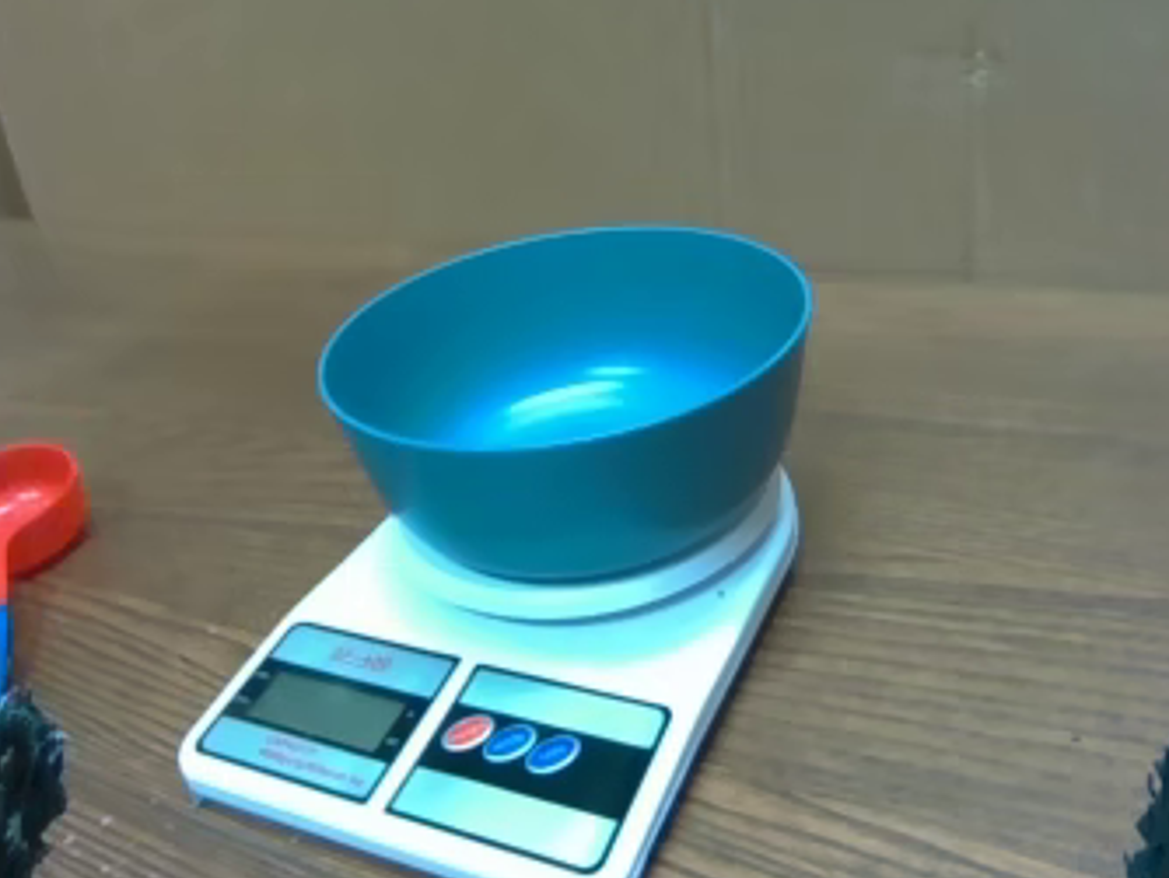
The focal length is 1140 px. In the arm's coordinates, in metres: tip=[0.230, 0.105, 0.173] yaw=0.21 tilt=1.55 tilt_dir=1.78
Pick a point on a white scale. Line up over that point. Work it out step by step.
White scale: at (463, 718)
Where the gripper would land: below the picture
Gap right in the picture ~ -0.067 m
Gap up in the picture ~ 0.187 m
Picture right, in the arm's axes = (cos(yaw), sin(yaw)) = (cos(0.21), sin(0.21)) = (0.978, 0.208)
Picture up, in the arm's axes = (-sin(yaw), cos(yaw)) = (-0.208, 0.978)
Move = gap right * picture right + gap up * picture up = -0.067 * (0.978, 0.208) + 0.187 * (-0.208, 0.978) = (-0.104, 0.169) m
New position = tip + move = (0.230, 0.105) + (-0.104, 0.169) = (0.126, 0.274) m
Distance to move = sqrt((-0.104)**2 + 0.169**2) = 0.198 m
Already lined up (within 0.02 m)? 0.198 >= 0.02, so no
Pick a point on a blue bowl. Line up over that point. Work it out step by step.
Blue bowl: at (565, 376)
Where the gripper would land: below the picture
Gap right in the picture ~ -0.040 m
Gap up in the picture ~ 0.345 m
Picture right, in the arm's axes = (cos(yaw), sin(yaw)) = (cos(0.21), sin(0.21)) = (0.978, 0.208)
Picture up, in the arm's axes = (-sin(yaw), cos(yaw)) = (-0.208, 0.978)
Move = gap right * picture right + gap up * picture up = -0.040 * (0.978, 0.208) + 0.345 * (-0.208, 0.978) = (-0.111, 0.329) m
New position = tip + move = (0.230, 0.105) + (-0.111, 0.329) = (0.119, 0.434) m
Distance to move = sqrt((-0.111)**2 + 0.329**2) = 0.347 m
Already lined up (within 0.02 m)? 0.347 >= 0.02, so no
